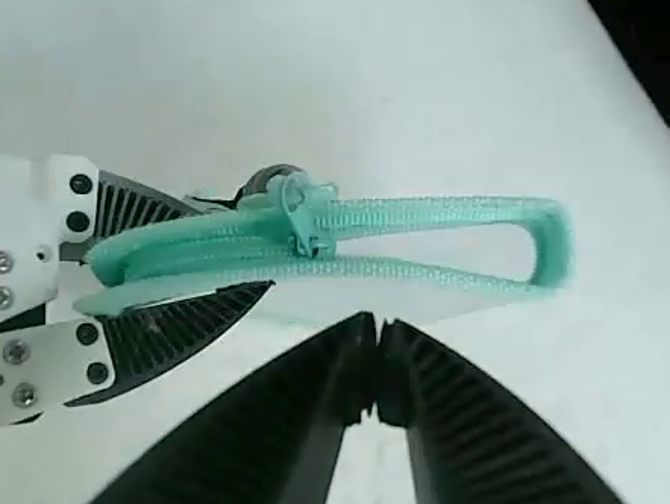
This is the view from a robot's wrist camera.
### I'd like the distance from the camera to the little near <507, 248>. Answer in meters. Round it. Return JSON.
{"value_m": 0.40}

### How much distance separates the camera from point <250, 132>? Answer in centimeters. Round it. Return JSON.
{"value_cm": 37}

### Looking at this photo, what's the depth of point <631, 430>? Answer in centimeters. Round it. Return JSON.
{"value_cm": 40}

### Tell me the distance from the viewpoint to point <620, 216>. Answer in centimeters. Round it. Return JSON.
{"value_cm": 42}

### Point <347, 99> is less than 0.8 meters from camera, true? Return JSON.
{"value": true}

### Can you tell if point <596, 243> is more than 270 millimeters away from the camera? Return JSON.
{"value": true}

